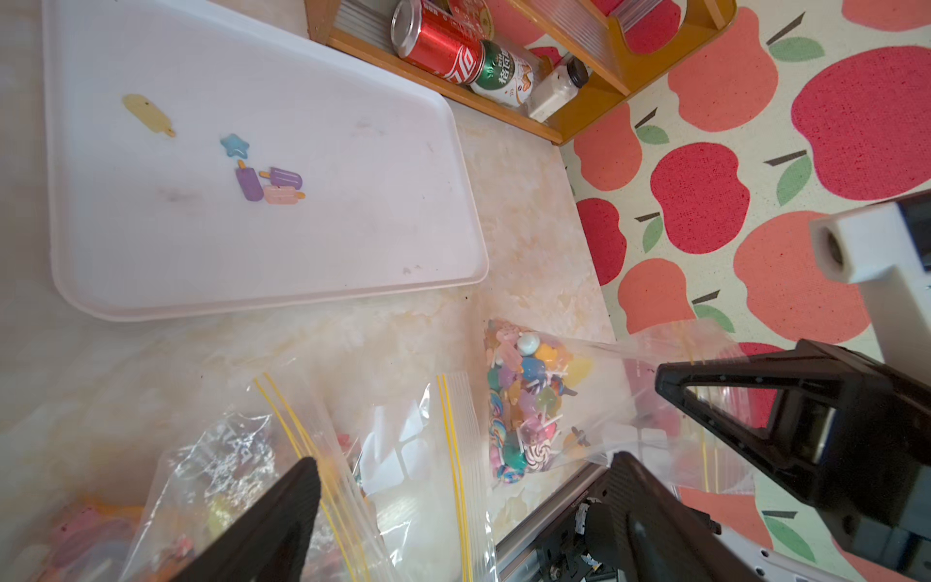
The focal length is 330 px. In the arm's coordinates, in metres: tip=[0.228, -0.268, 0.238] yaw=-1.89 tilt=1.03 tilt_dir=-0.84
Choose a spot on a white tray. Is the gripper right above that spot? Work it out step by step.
White tray: at (166, 247)
Where the gripper would land: (279, 439)
Error right in the picture ≈ -0.100 m
Error up in the picture ≈ 0.126 m
Picture right, in the arm's axes = (cos(yaw), sin(yaw)) = (cos(-1.89), sin(-1.89)) = (-0.314, -0.949)
Picture up, in the arm's axes = (-sin(yaw), cos(yaw)) = (0.949, -0.314)
Move = error right * picture right + error up * picture up = -0.100 * (-0.314, -0.949) + 0.126 * (0.949, -0.314) = (0.151, 0.055) m
Goal = tip + move = (0.228, -0.268) + (0.151, 0.055) = (0.379, -0.213) m
Distance to move = sqrt(0.151^2 + 0.055^2) = 0.161 m
Lined up (within 0.02 m)? 0.161 >= 0.02, so no
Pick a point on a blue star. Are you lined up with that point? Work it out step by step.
Blue star: at (234, 144)
Where the gripper would land: (279, 439)
Error right in the picture ≈ -0.077 m
Error up in the picture ≈ 0.227 m
Picture right, in the arm's axes = (cos(yaw), sin(yaw)) = (cos(-1.89), sin(-1.89)) = (-0.314, -0.949)
Picture up, in the arm's axes = (-sin(yaw), cos(yaw)) = (0.949, -0.314)
Move = error right * picture right + error up * picture up = -0.077 * (-0.314, -0.949) + 0.227 * (0.949, -0.314) = (0.240, 0.002) m
Goal = tip + move = (0.228, -0.268) + (0.240, 0.002) = (0.468, -0.266) m
Distance to move = sqrt(0.240^2 + 0.002^2) = 0.240 m
Lined up (within 0.02 m)? 0.240 >= 0.02, so no
